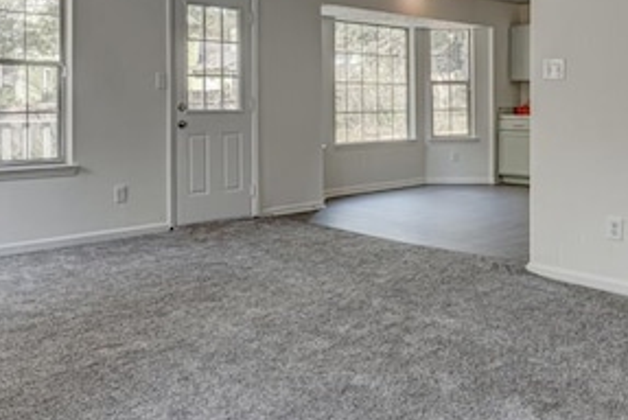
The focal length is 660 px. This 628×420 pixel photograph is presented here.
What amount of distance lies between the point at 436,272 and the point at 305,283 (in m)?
0.85

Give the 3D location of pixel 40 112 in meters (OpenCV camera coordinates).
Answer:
(-2.02, -0.73, 4.70)

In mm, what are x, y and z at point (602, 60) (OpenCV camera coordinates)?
(1612, -853, 3692)

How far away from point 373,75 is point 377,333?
5.51 meters

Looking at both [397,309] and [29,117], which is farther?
[29,117]

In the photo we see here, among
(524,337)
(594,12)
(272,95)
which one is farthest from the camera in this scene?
(272,95)

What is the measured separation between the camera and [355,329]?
3.18 metres

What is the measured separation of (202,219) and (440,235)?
2014 mm

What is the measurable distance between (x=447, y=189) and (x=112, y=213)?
4.49m

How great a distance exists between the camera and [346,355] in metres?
2.86

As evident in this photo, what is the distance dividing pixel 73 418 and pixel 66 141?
9.94 feet

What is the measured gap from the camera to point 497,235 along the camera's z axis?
5384 mm

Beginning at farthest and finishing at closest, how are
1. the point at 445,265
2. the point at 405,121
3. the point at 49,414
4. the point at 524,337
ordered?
the point at 405,121, the point at 445,265, the point at 524,337, the point at 49,414

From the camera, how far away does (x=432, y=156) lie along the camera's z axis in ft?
28.8

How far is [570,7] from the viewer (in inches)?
149

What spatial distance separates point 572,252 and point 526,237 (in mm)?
1279

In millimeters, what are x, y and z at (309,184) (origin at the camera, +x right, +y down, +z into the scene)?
(-54, -278, 6619)

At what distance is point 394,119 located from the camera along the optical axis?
8419 millimetres

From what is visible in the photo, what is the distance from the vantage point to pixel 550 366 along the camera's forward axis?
2766 mm

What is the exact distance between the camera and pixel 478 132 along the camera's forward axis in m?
8.82

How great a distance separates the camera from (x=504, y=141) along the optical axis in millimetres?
8833

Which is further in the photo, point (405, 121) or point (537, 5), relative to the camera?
point (405, 121)

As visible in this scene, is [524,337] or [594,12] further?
[594,12]
